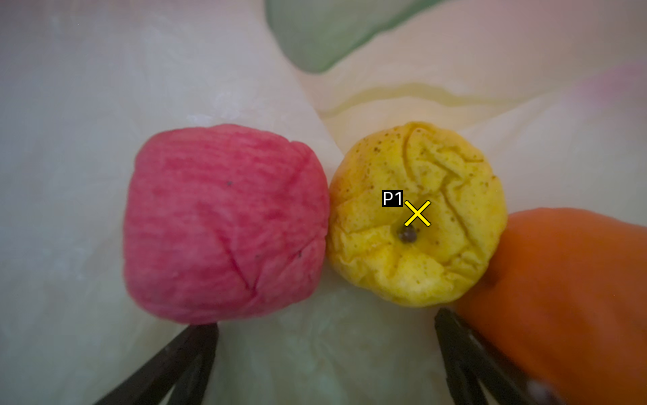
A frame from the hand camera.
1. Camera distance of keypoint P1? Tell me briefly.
Its depth is about 0.081 metres.
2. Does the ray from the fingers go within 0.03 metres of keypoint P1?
No
